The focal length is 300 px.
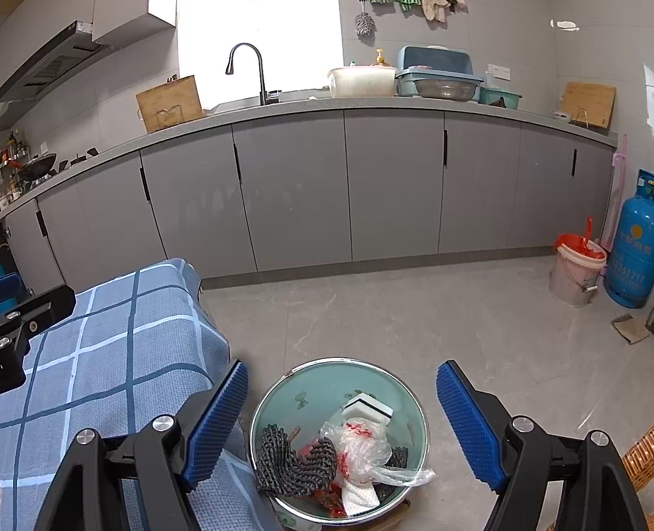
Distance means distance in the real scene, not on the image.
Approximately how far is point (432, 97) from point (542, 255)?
104.8 cm

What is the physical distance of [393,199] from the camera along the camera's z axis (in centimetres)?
118.7

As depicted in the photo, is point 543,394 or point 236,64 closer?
point 543,394

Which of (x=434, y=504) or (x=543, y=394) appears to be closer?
(x=434, y=504)

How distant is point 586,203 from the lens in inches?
47.10

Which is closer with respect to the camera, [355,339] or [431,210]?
[355,339]

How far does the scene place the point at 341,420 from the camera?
41.0 centimetres

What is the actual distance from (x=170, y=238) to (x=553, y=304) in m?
1.712

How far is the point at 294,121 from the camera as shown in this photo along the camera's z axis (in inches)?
39.99

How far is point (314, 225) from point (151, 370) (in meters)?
0.994

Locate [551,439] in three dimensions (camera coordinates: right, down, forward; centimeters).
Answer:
(6.5, 4.9, 5.7)

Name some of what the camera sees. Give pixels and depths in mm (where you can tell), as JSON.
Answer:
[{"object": "red liner", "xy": [571, 243], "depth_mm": 979}, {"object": "dark knitted cloth", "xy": [287, 463], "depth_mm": 301}, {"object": "round metal trash bin", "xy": [321, 386], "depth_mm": 409}, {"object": "white sponge block", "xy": [369, 405], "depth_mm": 381}, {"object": "blue gas cylinder", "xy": [638, 255]}]

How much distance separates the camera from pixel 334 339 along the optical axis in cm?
101.9

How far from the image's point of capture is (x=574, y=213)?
1.225m

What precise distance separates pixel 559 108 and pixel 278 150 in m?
1.876

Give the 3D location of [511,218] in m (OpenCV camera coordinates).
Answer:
(0.884, -0.244, 1.238)

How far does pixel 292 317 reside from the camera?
1143 millimetres

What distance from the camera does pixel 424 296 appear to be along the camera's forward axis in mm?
1179
